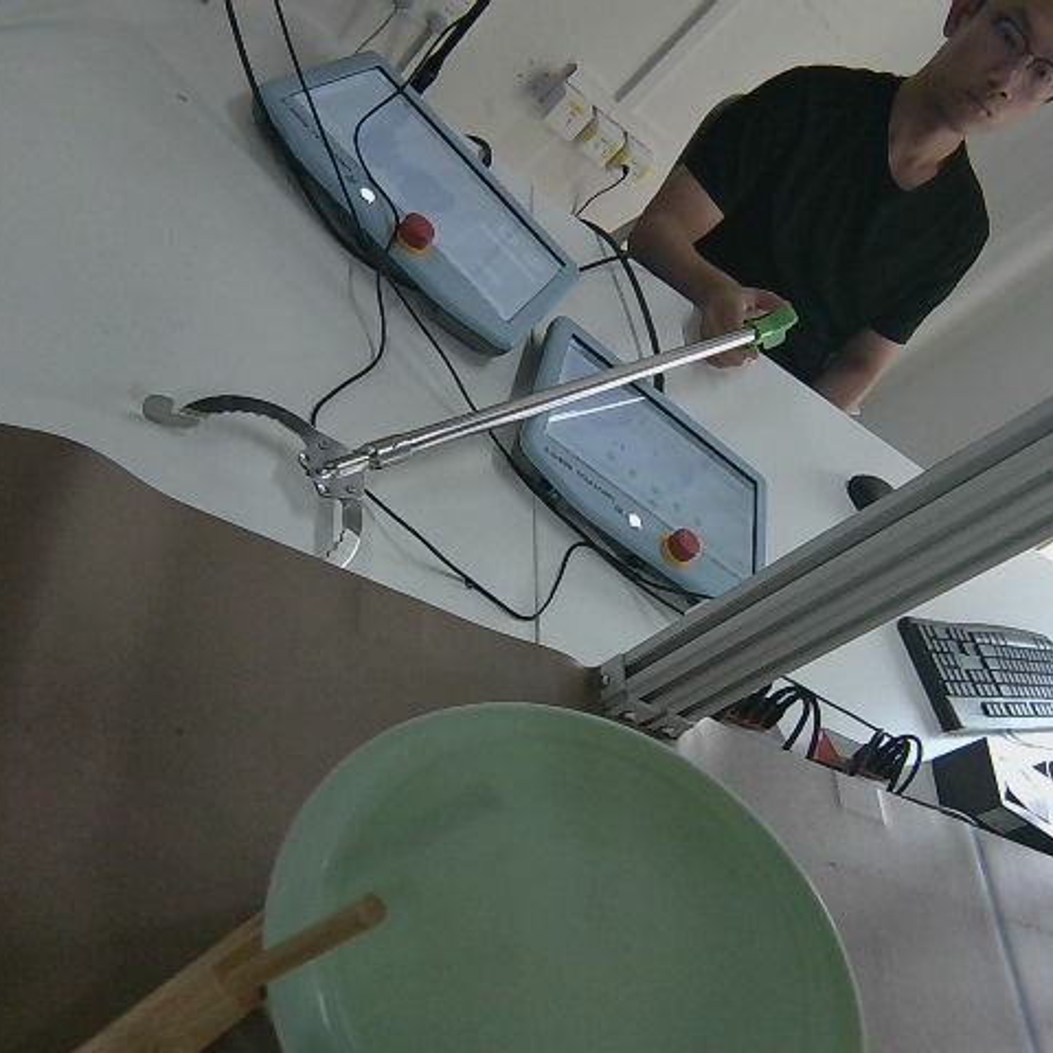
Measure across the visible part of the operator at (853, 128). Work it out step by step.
Actual span ≈ 39.2 cm
Edge pixels: (777, 77), (988, 219)
Apparent span = sqrt((988 - 777)^2 + (219 - 77)^2) = 254 px
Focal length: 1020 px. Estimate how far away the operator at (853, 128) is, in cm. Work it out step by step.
Distance from the camera = focal length * actual span / apparent span = 1020 * 39.2 / 254 = 157.4 cm
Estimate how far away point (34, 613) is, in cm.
42.3
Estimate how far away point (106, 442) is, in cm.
60.8
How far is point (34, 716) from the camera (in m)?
0.40
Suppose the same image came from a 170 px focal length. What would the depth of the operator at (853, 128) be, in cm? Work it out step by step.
Distance from the camera = focal length * actual span / apparent span = 170 * 39.2 / 254 = 26.2 cm
